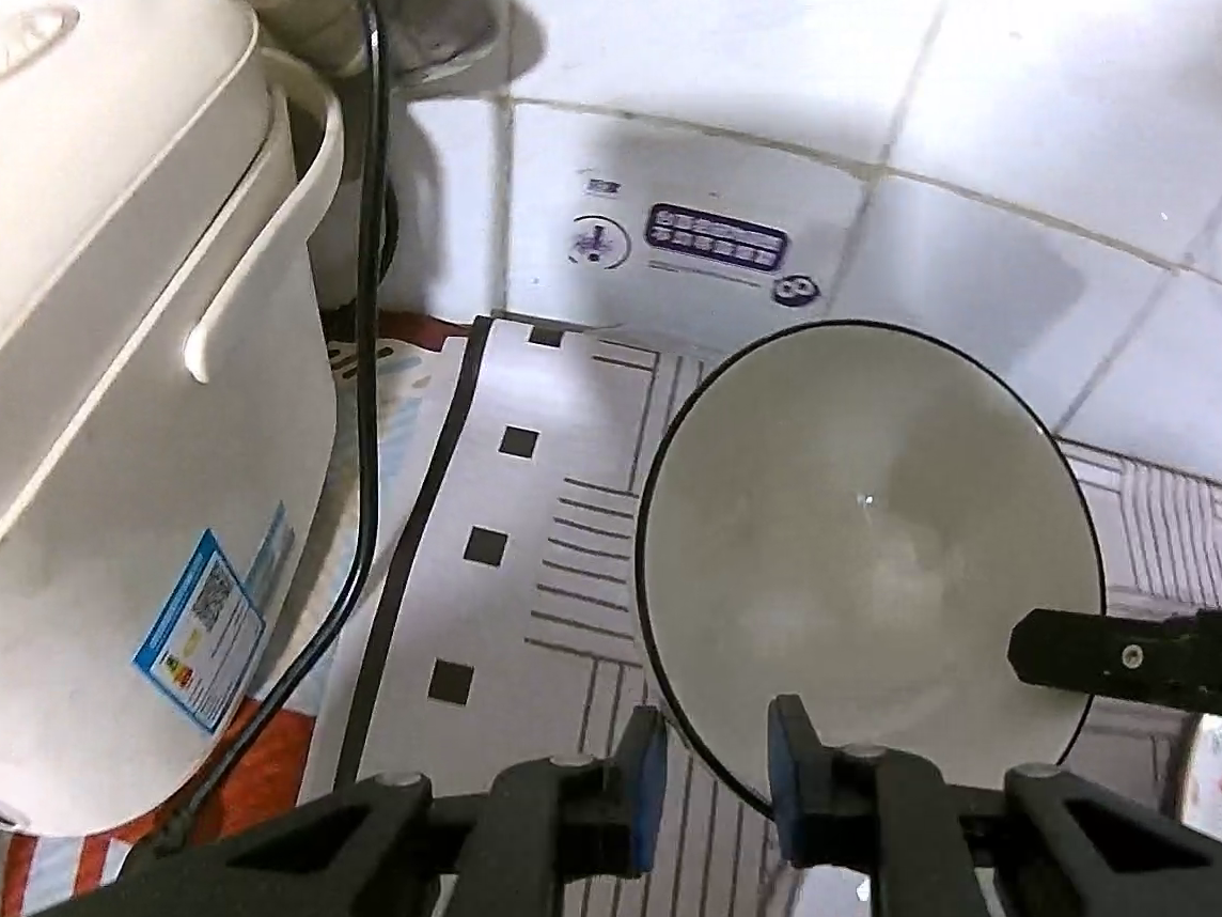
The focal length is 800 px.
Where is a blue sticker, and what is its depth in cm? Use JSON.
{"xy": [699, 234], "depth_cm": 32.9}
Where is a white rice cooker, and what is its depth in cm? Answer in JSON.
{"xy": [93, 388], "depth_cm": 13.0}
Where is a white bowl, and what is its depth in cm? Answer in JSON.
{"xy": [852, 518], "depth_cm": 19.4}
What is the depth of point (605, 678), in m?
0.295
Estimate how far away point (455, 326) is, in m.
0.374
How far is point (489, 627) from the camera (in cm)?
29.1
